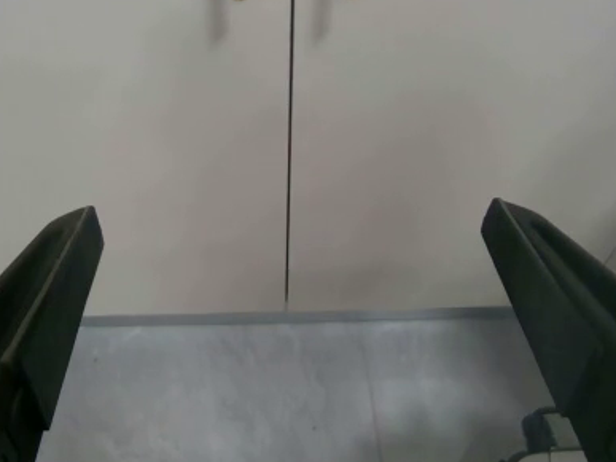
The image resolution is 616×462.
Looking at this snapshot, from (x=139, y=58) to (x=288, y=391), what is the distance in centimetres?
47.7

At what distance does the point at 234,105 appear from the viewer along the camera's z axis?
1.412ft

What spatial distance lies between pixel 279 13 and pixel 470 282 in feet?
1.351

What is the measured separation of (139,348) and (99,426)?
11.7 cm

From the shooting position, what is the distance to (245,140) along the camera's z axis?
45.8 cm

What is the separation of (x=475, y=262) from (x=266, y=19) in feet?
1.243

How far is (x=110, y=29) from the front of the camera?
14.65 inches

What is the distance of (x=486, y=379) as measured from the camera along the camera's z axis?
0.733 metres

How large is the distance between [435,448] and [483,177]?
0.360m

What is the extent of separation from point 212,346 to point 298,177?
34.6 cm

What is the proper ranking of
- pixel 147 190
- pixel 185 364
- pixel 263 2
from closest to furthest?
pixel 263 2
pixel 147 190
pixel 185 364

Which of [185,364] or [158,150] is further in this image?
[185,364]

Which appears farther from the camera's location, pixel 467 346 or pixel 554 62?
pixel 467 346

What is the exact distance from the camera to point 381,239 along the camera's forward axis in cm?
57.5

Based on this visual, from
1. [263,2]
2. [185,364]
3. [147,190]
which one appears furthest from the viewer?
[185,364]

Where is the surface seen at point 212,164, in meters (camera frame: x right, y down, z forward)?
(-0.088, -0.061, 0.475)

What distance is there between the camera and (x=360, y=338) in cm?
76.0

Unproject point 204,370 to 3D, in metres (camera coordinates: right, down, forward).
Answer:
(-0.144, 0.193, 0.711)

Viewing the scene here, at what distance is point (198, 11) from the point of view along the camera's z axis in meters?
0.370

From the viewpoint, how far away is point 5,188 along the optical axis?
47.6 cm

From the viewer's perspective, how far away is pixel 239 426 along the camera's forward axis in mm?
668

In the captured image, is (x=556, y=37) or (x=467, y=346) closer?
(x=556, y=37)

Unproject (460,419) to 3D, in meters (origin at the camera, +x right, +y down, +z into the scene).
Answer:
(0.198, 0.246, 0.695)
